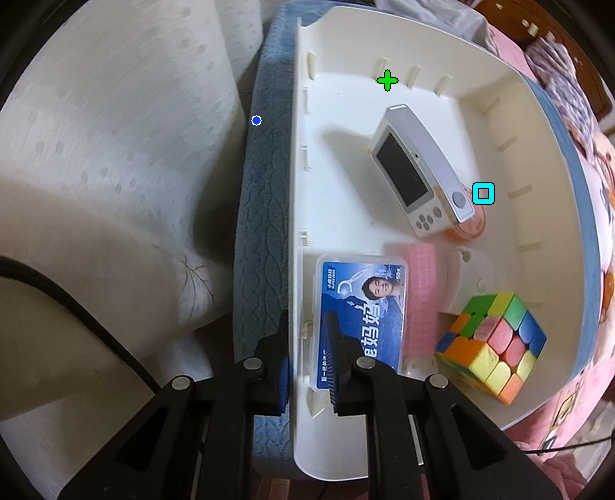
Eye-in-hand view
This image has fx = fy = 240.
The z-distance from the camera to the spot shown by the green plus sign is 50cm.
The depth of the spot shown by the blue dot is 50cm.
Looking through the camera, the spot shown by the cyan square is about 47cm away.
